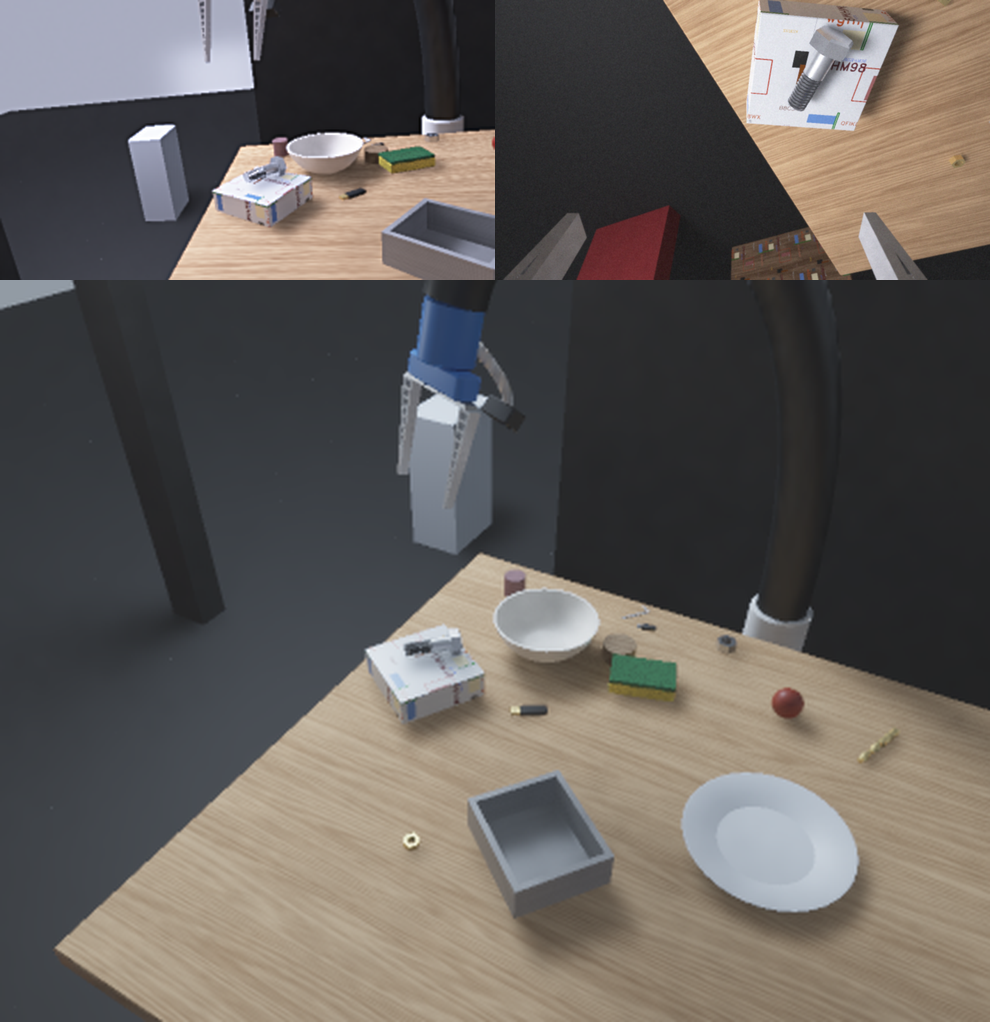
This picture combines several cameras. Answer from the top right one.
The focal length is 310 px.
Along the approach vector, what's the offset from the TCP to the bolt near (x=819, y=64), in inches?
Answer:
7.0 inches
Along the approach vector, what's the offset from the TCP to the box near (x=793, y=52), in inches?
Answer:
8.0 inches
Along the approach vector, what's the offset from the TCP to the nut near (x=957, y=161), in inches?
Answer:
10.8 inches
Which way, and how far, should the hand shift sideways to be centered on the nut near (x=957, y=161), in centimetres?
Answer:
right by 29.7 centimetres
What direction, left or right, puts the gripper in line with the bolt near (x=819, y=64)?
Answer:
right
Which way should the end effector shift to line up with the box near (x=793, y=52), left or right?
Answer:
right
